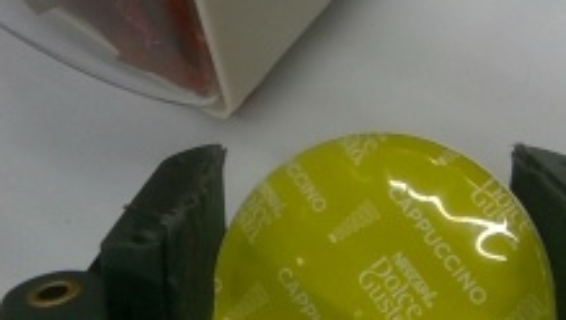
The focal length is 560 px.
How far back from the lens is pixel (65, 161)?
around 15.1 centimeters

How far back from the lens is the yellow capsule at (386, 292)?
around 7.9 centimeters

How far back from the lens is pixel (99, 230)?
around 14.1 centimeters

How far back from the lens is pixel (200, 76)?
around 11.9 centimeters

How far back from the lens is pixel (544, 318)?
around 7.6 centimeters

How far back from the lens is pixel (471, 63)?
around 15.6 centimeters

